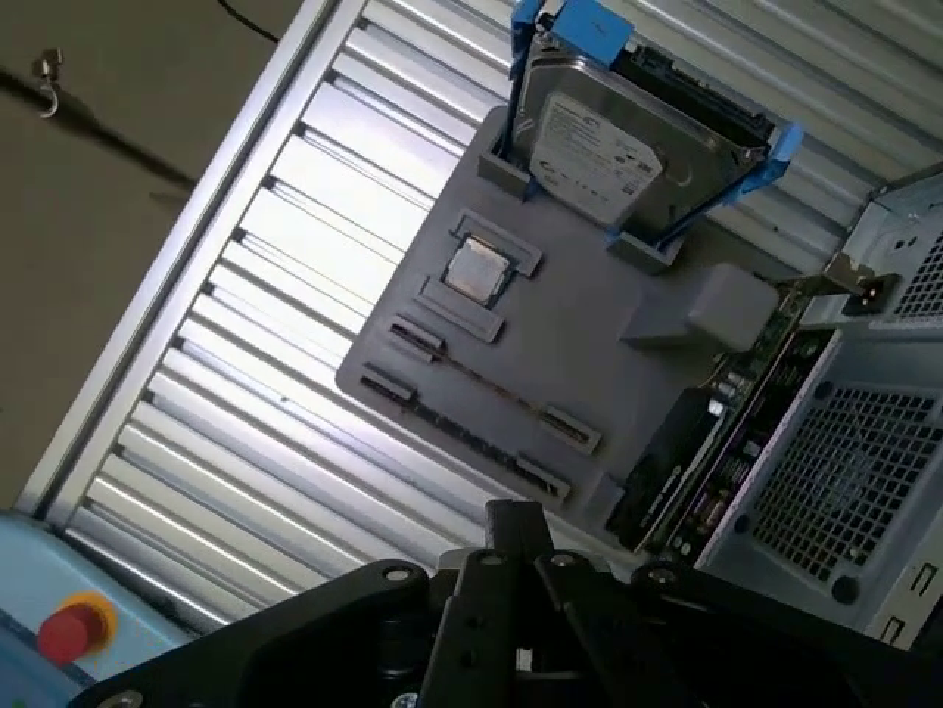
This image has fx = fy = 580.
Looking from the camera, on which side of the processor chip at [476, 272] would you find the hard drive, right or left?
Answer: right
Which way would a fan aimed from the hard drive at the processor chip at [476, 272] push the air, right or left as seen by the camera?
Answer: left
